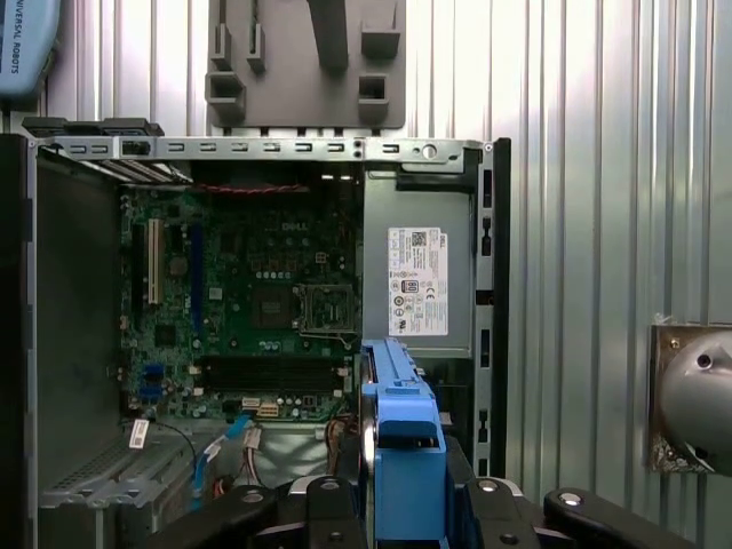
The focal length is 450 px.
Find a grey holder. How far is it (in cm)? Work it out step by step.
Pixel: (326, 69)
Opposite edges: (209, 64), (405, 64)
Size in pixels = 405 - 209 = 196 px
Real size ~ 20.4 cm
Depth = focal length * real size / size in pixels = 450 * 20.4 / 196 = 46.8 cm
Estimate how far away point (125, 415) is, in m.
0.47
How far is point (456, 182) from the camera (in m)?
0.32
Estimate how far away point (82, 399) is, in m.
0.41
